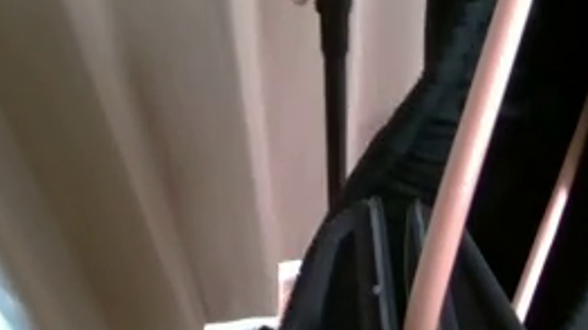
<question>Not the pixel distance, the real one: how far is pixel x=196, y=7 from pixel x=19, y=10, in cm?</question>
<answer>18.2</answer>
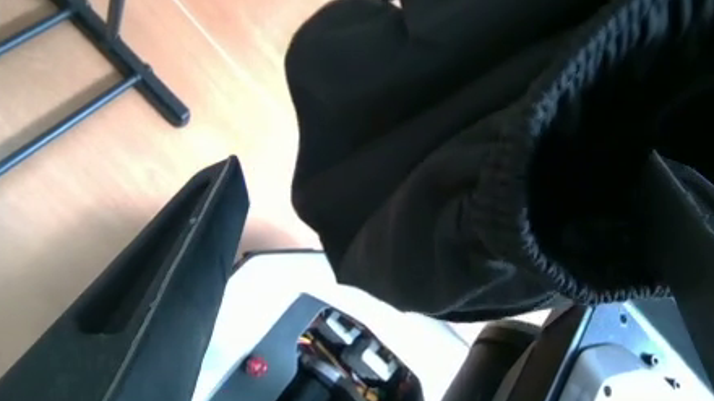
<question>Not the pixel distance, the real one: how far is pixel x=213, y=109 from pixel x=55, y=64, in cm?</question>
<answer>28.0</answer>
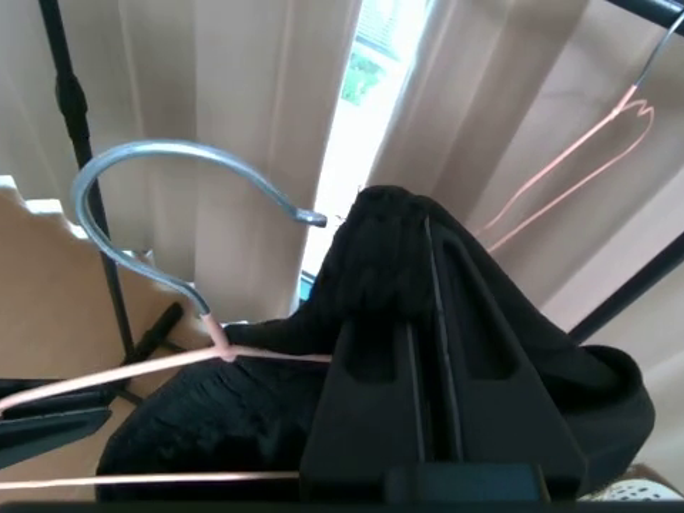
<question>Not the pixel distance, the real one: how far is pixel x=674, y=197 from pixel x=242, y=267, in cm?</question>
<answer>90.3</answer>
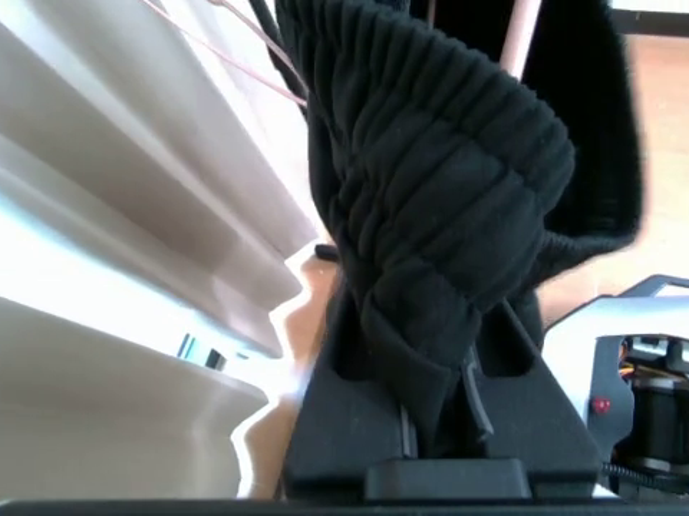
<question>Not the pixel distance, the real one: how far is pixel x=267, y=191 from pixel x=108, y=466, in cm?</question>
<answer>61.4</answer>
